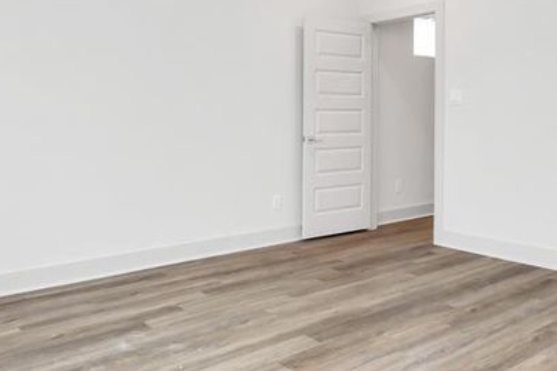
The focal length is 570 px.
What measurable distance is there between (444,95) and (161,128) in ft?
8.24

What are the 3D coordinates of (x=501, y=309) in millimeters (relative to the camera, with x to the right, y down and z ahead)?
(1370, 746, 3504)

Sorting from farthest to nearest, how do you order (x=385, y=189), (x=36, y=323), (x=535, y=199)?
1. (x=385, y=189)
2. (x=535, y=199)
3. (x=36, y=323)

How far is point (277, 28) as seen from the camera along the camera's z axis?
206 inches

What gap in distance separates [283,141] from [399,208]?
179 centimetres

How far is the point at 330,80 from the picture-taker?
17.9ft

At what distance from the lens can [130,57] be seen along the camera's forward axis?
4.41 metres

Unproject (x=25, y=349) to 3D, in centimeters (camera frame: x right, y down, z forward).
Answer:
(-128, 82, 314)

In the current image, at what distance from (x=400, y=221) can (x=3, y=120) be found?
4.10m

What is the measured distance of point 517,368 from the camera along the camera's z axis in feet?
8.88

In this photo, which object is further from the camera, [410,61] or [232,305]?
[410,61]

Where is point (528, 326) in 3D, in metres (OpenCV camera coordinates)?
(1.42, 0.78, 3.23)

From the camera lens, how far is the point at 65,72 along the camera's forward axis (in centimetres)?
414

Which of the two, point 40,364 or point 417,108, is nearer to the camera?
point 40,364

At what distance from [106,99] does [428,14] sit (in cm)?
300

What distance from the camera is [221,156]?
16.4 ft

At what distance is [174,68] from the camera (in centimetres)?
465

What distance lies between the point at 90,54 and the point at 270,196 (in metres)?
2.03

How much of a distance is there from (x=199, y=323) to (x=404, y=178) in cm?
366

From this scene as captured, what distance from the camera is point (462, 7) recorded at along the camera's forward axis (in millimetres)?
4845

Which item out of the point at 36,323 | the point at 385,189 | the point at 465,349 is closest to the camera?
the point at 465,349

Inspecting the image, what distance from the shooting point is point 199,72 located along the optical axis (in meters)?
4.78

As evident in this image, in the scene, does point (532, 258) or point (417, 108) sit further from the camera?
point (417, 108)
